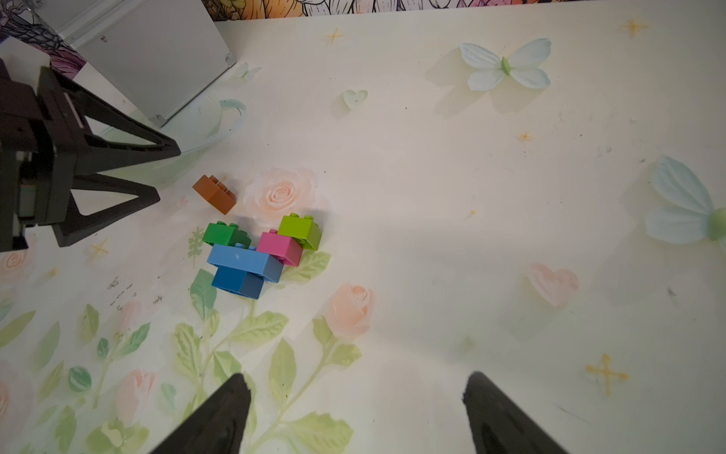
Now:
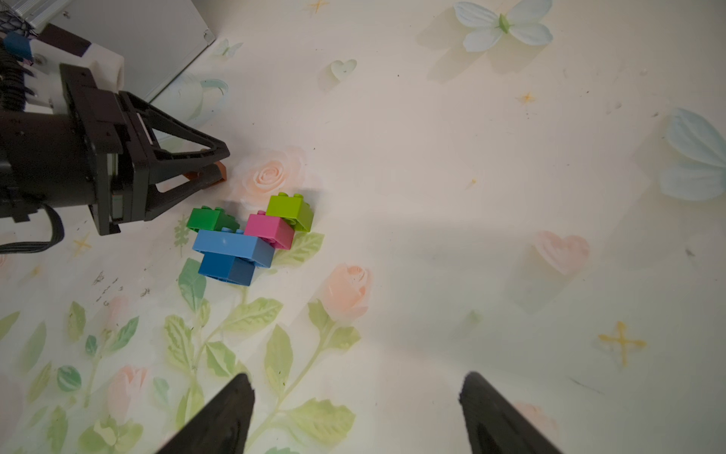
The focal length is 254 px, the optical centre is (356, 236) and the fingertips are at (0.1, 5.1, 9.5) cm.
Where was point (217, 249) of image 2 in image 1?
[230, 264]
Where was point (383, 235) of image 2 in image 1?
[386, 258]
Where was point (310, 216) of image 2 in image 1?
[318, 236]
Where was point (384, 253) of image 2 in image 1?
[386, 275]
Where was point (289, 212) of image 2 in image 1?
[299, 232]
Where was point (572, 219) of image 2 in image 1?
[562, 253]
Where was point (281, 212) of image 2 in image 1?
[292, 232]
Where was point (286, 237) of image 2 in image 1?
[295, 254]
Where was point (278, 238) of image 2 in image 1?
[288, 255]
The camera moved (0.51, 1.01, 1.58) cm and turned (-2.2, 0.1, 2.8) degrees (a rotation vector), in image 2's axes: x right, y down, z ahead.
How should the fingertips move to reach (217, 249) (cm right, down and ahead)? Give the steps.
Match in image 1: (230, 264)
Lens distortion: small
Without the rotation = (230, 264) rotated by (2.2, -0.1, -2.8) degrees = (231, 260)
Shift in x = 231 - 217 = 14 px
Pixels from centre = 231 - 356 = -125 px
Depth = (focal length * move right - pixels from centre * move ahead) / shift = (254 * 0.51 - (-125) * 1.58) / 14 = (129.54 - (-197.5)) / 14 = 327.04 / 14 = 23.4 cm
Right of the camera = (x - centre x) * depth / focal length = (217 - 356) * 23.4 / 254 = -12.8 cm
Down from the camera = (y - centre y) * depth / focal length = (249 - 236) * 23.4 / 254 = 1.2 cm
Offset = (right, down, depth) - fingertips = (-12.8, 1.2, 23.4) - (0.1, 5.1, 9.5) = (-12.9, -3.9, 13.9) cm
Would closing now pinch that exact spot? no
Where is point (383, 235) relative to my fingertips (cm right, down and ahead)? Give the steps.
Match in image 1: (386, 258)
Lens distortion: small, but non-square pixels can throw off triangulation
Estimated depth: about 23.7 cm
Right of the camera = (x - centre x) * depth / focal length = (383 - 356) * 23.7 / 254 = 2.5 cm
Down from the camera = (y - centre y) * depth / focal length = (235 - 236) * 23.7 / 254 = -0.1 cm
Offset = (right, down, depth) - fingertips = (2.5, -0.1, 23.7) - (0.1, 5.1, 9.5) = (2.4, -5.2, 14.2) cm
Would closing now pinch that exact spot? no
